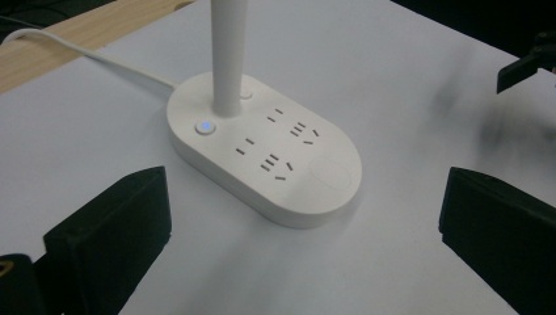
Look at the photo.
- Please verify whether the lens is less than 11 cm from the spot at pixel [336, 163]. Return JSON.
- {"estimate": false}
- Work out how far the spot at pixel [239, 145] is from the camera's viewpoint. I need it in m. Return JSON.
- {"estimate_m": 0.23}
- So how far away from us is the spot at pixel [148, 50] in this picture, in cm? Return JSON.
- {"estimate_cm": 32}
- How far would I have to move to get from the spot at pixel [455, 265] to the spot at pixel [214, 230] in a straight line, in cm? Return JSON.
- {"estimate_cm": 20}
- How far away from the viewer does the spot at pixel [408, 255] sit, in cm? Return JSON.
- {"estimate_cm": 23}
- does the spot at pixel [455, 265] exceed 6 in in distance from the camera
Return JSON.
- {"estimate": true}
